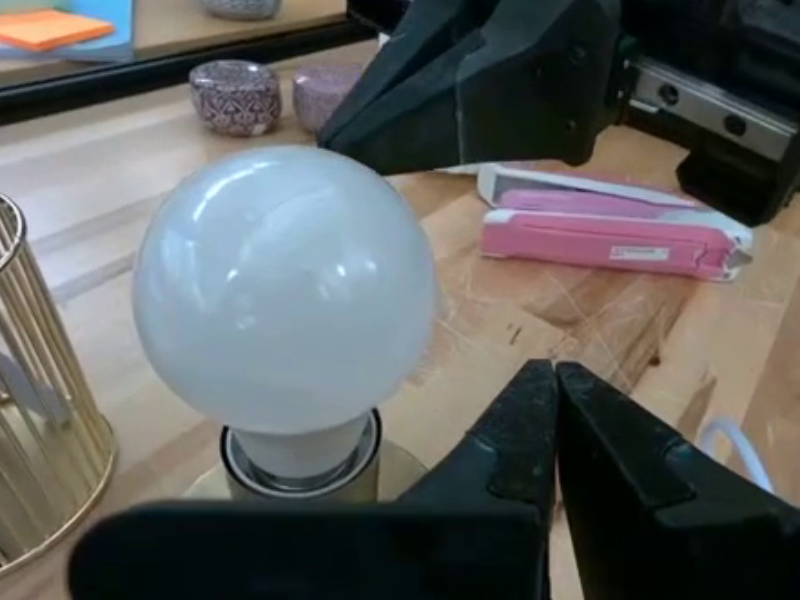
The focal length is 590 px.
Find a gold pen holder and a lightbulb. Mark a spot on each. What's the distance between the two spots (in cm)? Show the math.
Gold pen holder: at (2, 435), depth ≈ 16.7 cm
Lightbulb: at (285, 280), depth ≈ 9.7 cm
Gap in the image plane ≈ 11.4 cm
Depth gap = 16.7 - 9.7 = 7.0 cm
Total distance = sqrt(gap in the image plane^2 + depth gap^2) = sqrt(11.4^2 + 7.0^2) = 13.4 cm
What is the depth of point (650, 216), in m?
0.359
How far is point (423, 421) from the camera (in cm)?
25.6
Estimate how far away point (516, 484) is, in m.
0.061
